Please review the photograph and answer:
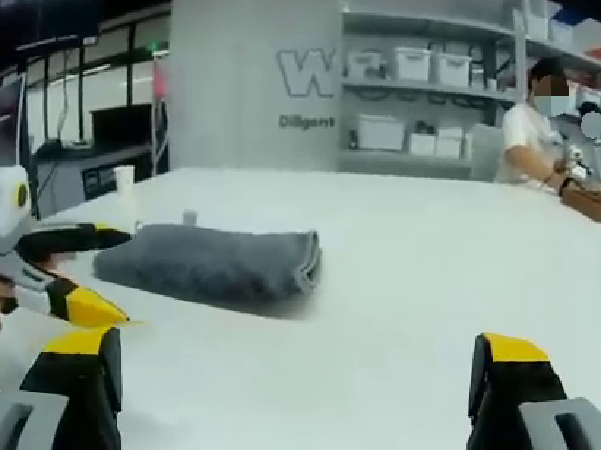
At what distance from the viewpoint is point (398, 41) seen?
238.3cm

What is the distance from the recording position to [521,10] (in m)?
1.711

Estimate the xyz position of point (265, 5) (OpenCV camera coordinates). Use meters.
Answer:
(-0.319, -2.110, 2.421)

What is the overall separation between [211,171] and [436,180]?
0.925 metres

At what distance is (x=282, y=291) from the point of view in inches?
15.44

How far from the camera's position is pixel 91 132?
3553mm

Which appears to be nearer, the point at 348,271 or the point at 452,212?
the point at 348,271

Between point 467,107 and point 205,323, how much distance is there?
9.571 ft

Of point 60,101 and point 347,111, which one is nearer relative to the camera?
point 347,111

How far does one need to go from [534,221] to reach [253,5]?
296.9cm

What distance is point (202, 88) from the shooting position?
276.0cm

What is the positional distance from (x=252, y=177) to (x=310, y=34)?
2.094 metres

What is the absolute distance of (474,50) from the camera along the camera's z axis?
224.6cm

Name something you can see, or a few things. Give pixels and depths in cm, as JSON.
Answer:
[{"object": "paper cup", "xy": [123, 180], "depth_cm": 91.3}, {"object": "counter", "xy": [461, 271], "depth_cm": 46.5}, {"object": "folded towel", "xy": [225, 262], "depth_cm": 43.7}]

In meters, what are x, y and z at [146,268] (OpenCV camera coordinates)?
(-0.229, 0.070, 0.423)

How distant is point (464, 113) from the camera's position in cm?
245.1

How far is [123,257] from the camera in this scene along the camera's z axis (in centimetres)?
43.5

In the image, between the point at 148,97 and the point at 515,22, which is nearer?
the point at 515,22
